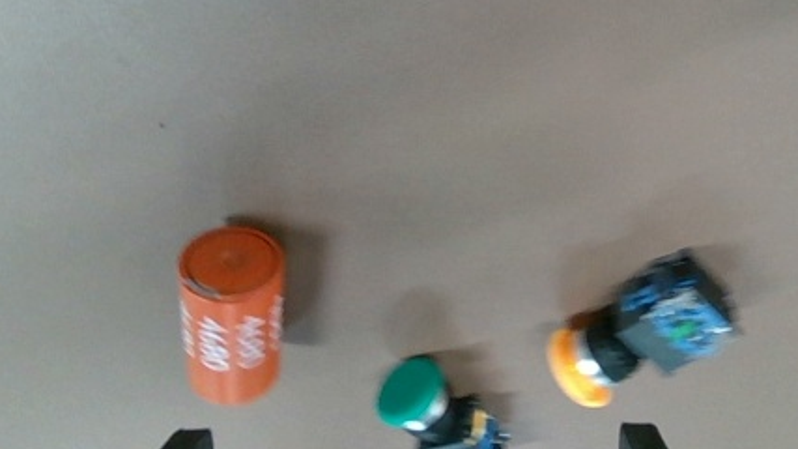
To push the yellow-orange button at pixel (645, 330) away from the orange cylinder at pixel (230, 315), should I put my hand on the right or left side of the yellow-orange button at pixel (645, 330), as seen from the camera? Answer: Left.
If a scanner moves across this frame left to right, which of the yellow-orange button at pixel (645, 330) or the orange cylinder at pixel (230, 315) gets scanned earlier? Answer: The orange cylinder.
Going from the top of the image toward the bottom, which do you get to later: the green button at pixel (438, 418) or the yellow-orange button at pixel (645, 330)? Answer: The green button.
